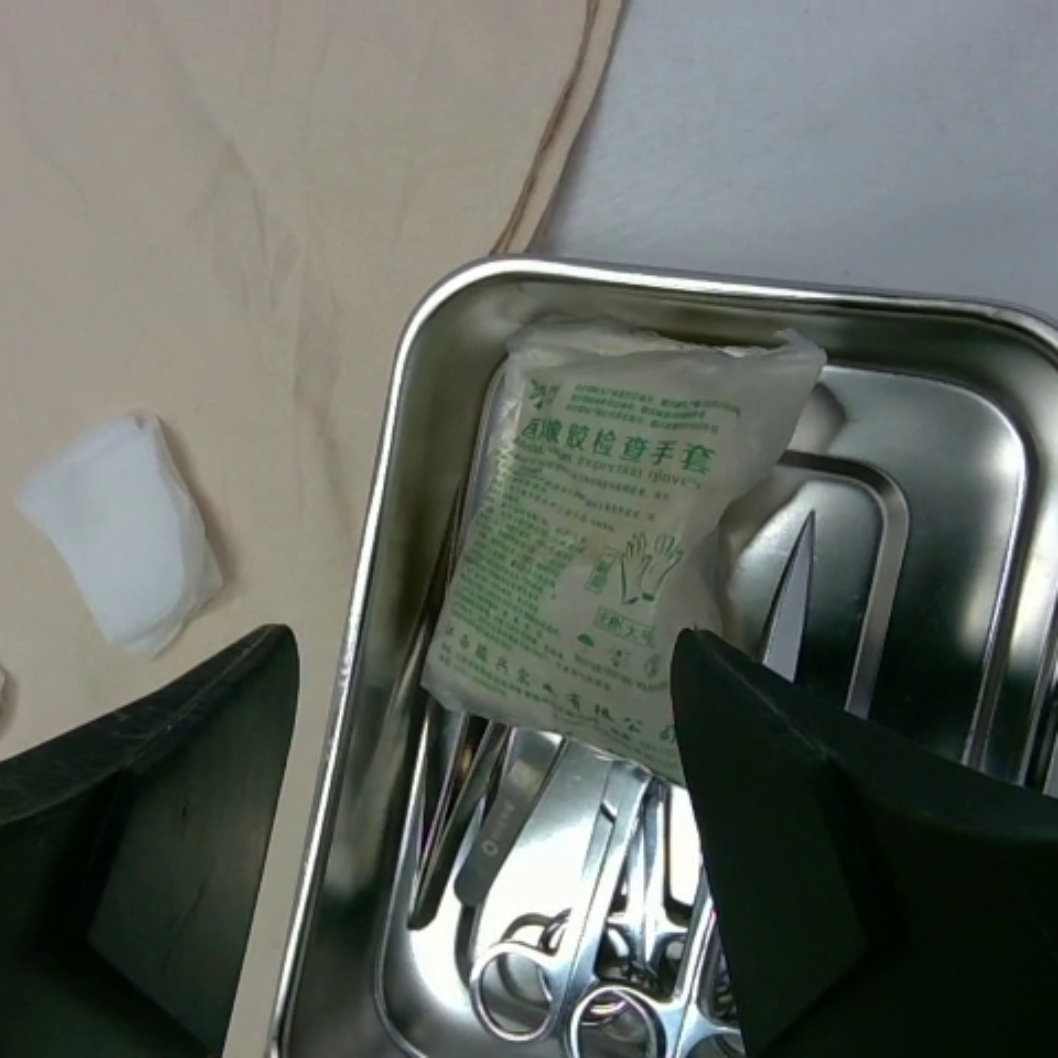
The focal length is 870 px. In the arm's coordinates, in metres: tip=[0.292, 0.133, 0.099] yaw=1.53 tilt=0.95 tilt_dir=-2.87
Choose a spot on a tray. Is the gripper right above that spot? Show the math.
Tray: at (957, 446)
Where the gripper would land: (564, 611)
Gap right in the image: about 0.085 m
Gap up in the image: about 0.040 m
Image right, in the arm's axes = (cos(yaw), sin(yaw)) = (cos(1.53), sin(1.53)) = (0.041, 0.999)
Image up, in the arm's axes = (-sin(yaw), cos(yaw)) = (-0.999, 0.041)
Move = gap right * image right + gap up * image up = 0.085 * (0.041, 0.999) + 0.040 * (-0.999, 0.041) = (-0.036, 0.087) m
Goal = tip + move = (0.292, 0.133) + (-0.036, 0.087) = (0.256, 0.220) m
Length of the move = sqrt((-0.036)^2 + 0.087^2) = 0.094 m
Lined up (within 0.02 m)? 0.094 >= 0.02, so no
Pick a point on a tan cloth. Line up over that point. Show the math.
Tan cloth: at (71, 214)
Where the gripper would land: (564, 611)
Gap right in the image: about -0.201 m
Gap up in the image: about 0.134 m
Image right, in the arm's axes = (cos(yaw), sin(yaw)) = (cos(1.53), sin(1.53)) = (0.041, 0.999)
Image up, in the arm's axes = (-sin(yaw), cos(yaw)) = (-0.999, 0.041)
Move = gap right * image right + gap up * image up = -0.201 * (0.041, 0.999) + 0.134 * (-0.999, 0.041) = (-0.142, -0.195) m
Goal = tip + move = (0.292, 0.133) + (-0.142, -0.195) = (0.150, -0.062) m
Length of the move = sqrt((-0.142)^2 + (-0.195)^2) = 0.241 m
Lined up already (within 0.02 m)? 0.241 >= 0.02, so no
